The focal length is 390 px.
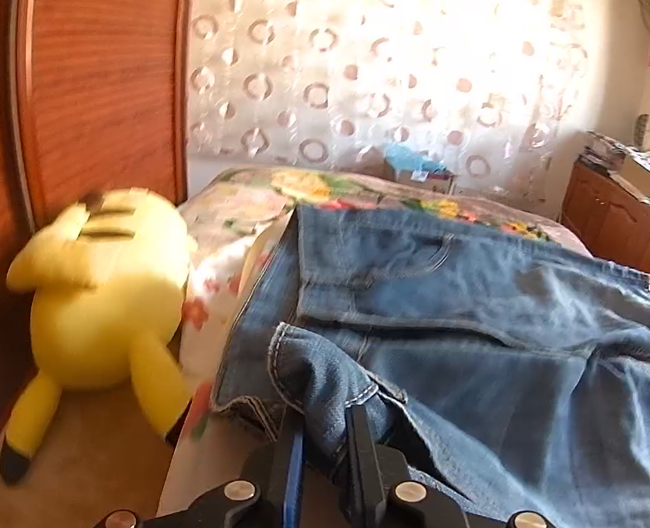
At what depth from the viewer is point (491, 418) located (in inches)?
7.90

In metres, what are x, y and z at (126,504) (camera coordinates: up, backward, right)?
(-0.250, -0.322, -0.218)

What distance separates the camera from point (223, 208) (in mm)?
1025

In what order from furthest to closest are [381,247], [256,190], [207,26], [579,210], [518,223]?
[579,210] > [207,26] > [518,223] > [256,190] > [381,247]

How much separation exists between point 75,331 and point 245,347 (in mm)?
272

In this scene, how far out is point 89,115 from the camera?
65.2 cm

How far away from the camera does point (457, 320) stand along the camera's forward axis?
0.932 feet

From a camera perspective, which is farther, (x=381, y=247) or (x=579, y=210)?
(x=579, y=210)

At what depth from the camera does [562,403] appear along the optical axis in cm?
20.4

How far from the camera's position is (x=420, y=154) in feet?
6.679

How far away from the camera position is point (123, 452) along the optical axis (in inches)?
14.82

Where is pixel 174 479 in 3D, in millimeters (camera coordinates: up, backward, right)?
(-110, -170, -80)

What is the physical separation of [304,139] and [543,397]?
6.500 ft

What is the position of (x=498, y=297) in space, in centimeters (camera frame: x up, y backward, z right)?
(-2.7, -34.0, 16.2)

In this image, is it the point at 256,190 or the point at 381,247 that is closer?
the point at 381,247

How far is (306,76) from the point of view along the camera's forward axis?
1.861 meters

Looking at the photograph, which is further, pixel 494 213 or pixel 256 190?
pixel 494 213

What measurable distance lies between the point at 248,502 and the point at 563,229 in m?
1.732

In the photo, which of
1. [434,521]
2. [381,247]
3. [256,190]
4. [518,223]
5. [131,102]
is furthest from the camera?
[518,223]

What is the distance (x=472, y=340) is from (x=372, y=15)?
1.968 metres

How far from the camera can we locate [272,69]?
1.847 meters

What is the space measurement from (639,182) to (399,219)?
1.807 metres

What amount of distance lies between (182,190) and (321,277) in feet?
3.507
